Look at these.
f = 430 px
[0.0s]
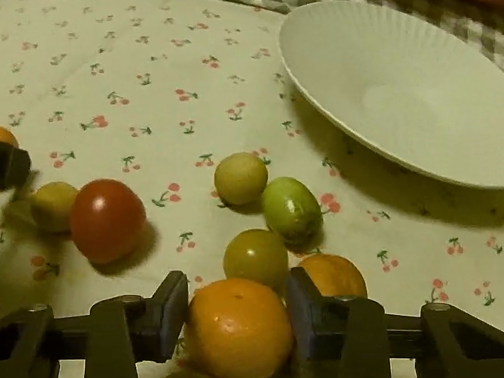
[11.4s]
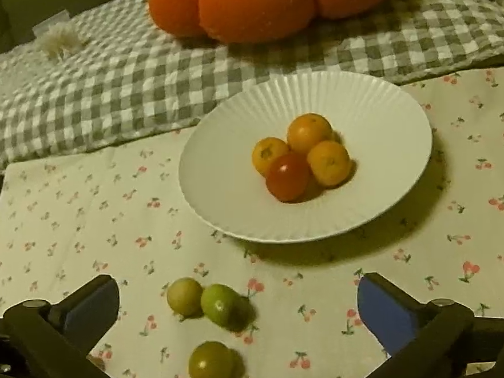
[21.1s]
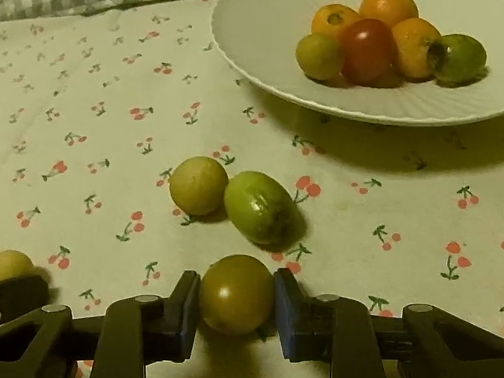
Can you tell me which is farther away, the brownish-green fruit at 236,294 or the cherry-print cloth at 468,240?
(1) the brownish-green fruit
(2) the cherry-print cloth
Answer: (2)
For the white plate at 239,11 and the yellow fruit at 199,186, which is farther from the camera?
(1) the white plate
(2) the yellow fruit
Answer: (1)
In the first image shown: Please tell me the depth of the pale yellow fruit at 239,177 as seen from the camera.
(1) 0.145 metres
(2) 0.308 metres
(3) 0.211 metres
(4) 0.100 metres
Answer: (3)
